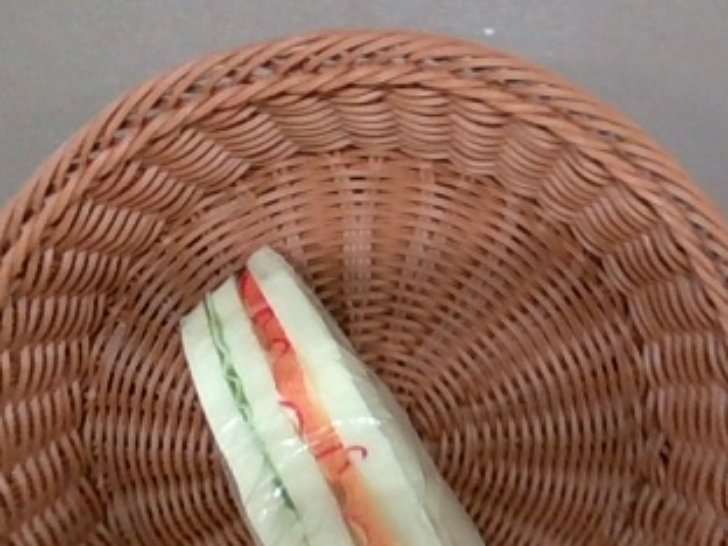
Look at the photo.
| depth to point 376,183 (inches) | 13.0 |
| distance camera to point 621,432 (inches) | 13.5 |
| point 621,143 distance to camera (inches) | 11.2 |
